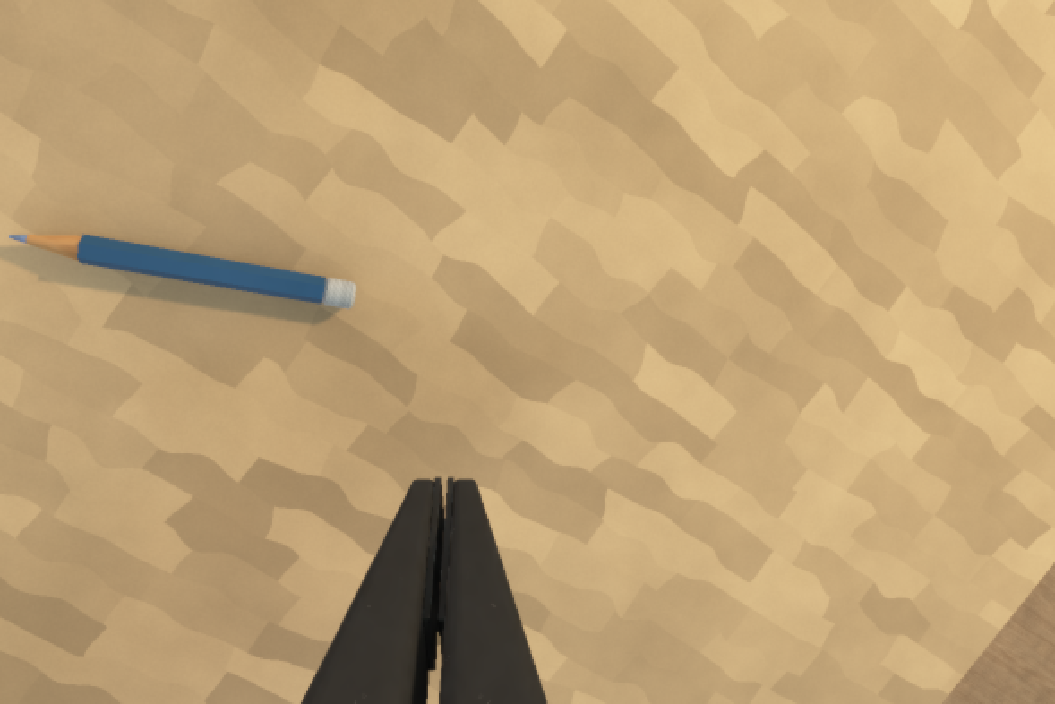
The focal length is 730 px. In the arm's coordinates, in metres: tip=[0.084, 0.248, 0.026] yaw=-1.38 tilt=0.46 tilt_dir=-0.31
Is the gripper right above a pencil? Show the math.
Pencil: pixel (196, 267)
Spot straight below the gripper: (391, 348)
Gap right in the image ≈ -0.059 m
Gap up in the image ≈ 0.032 m
Image right, in the arm's axes = (cos(yaw), sin(yaw)) = (cos(-1.38), sin(-1.38)) = (0.190, -0.982)
Image up, in the arm's axes = (-sin(yaw), cos(yaw)) = (0.982, 0.190)
Move = gap right · image right + gap up · image up = -0.059 · (0.190, -0.982) + 0.032 · (0.982, 0.190) = (0.020, 0.064) m
Goal = tip + move = (0.084, 0.248) + (0.020, 0.064) = (0.104, 0.312) m
Length of the move = √(0.020² + 0.064²) = 0.067 m
Lined up (within 0.02 m)? 0.067 ≥ 0.02, so no
